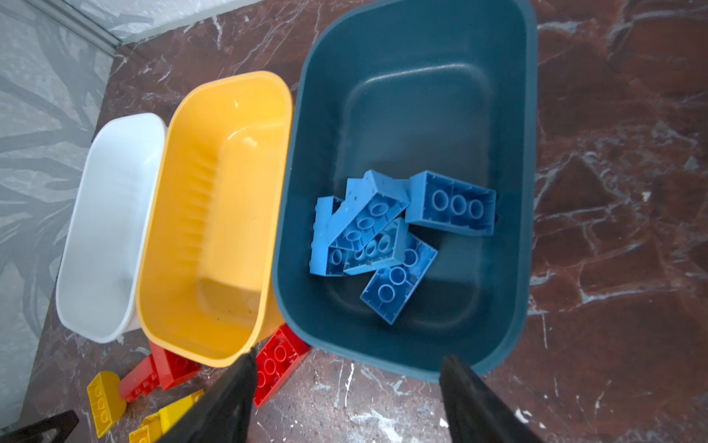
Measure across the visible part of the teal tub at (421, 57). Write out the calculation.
Actual span: about 16.4 cm
Edge pixels: (284, 183), (534, 193)
Apparent span = sqrt((534 - 284)^2 + (193 - 183)^2) = 250 px
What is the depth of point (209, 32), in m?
0.385
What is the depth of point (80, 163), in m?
0.520
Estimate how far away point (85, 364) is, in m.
0.379
